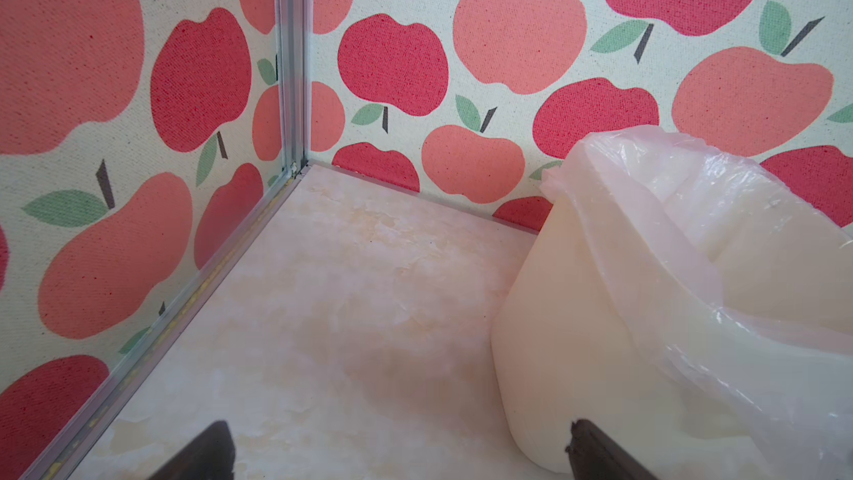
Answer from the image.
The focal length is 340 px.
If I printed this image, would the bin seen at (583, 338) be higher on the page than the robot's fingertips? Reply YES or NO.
YES
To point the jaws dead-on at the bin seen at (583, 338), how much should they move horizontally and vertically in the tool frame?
right 13.8cm, down 9.3cm
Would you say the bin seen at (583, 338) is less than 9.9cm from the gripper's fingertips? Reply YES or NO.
NO
